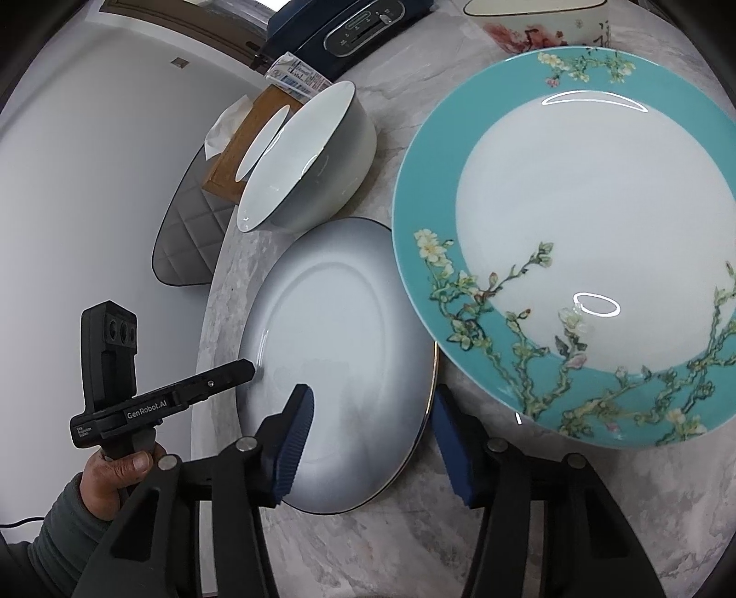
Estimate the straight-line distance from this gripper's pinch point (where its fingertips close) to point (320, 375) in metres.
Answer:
0.06

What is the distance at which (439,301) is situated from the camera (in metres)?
0.11

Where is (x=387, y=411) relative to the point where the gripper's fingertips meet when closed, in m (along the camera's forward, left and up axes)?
(0.004, -0.008, -0.008)

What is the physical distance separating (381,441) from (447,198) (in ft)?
0.42

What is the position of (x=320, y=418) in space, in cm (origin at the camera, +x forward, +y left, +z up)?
(16.9, 3.0, -6.2)

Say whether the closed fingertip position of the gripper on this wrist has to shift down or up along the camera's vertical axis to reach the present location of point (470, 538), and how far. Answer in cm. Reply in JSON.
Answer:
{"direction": "down", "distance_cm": 6.4}

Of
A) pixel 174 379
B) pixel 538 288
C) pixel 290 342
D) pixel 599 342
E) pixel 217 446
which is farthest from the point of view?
pixel 174 379

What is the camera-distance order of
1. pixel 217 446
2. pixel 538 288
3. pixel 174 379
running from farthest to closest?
pixel 174 379, pixel 217 446, pixel 538 288

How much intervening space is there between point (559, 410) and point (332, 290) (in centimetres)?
15.6

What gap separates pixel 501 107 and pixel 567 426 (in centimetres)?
17.2

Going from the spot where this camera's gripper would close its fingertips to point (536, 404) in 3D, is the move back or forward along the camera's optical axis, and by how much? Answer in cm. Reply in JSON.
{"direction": "back", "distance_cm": 5.7}

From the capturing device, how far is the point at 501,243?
11.8cm

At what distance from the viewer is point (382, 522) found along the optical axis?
12.5cm

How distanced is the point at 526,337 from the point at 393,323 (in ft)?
0.23

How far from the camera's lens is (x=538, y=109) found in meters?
0.11

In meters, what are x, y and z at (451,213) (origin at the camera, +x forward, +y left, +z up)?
(0.134, -0.043, 0.054)

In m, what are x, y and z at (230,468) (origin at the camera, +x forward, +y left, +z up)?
(0.064, 0.039, -0.042)

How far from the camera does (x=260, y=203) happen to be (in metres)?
0.25

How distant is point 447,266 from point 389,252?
0.144ft

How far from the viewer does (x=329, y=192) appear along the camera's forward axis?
7.12 inches

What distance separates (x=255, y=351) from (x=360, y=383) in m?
0.13

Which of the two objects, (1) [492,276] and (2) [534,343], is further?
(1) [492,276]

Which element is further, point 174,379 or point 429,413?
point 174,379

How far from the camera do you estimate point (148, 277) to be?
0.69m

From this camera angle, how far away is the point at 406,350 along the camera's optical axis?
0.14m

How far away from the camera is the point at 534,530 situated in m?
0.08

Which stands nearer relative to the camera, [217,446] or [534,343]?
[534,343]
